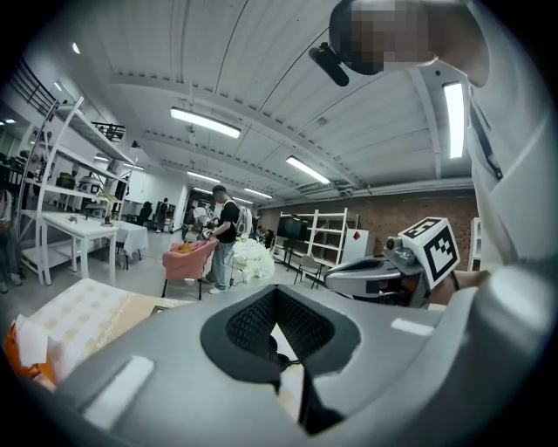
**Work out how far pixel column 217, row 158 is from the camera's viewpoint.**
around 11.1 ft

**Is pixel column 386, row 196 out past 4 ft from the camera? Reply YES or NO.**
YES

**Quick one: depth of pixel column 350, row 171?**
around 9.7 ft

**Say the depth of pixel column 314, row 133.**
around 6.8 ft

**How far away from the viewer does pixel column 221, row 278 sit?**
around 6.2 ft

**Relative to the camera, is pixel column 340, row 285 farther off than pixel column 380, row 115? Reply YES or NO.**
NO

